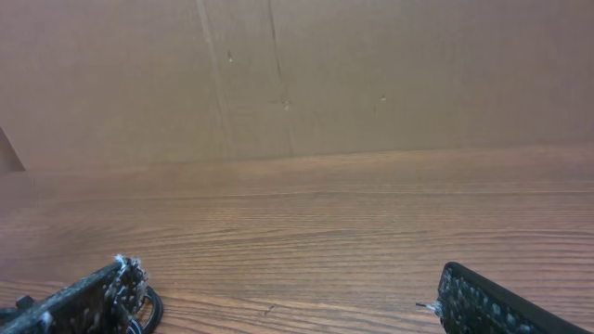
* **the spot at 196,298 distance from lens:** 33.7 cm
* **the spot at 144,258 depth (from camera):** 41.8 cm
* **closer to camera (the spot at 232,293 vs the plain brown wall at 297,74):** The spot at 232,293
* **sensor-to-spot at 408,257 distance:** 34.3 cm
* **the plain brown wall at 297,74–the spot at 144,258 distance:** 41.4 cm
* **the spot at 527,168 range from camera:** 47.2 cm
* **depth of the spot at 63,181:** 75.2 cm
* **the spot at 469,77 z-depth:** 52.3 cm
